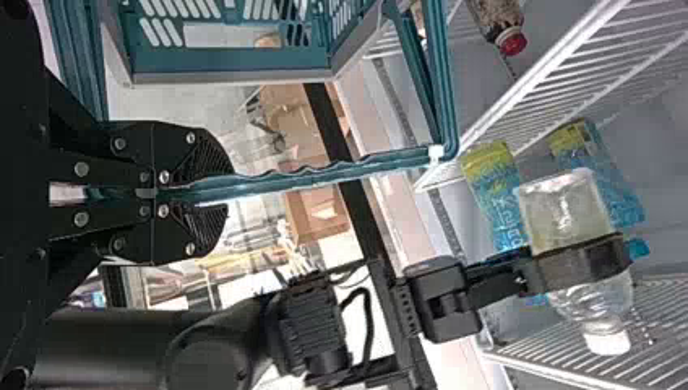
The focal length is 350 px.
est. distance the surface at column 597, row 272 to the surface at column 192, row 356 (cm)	30
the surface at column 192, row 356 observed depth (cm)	25
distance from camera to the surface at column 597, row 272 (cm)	25
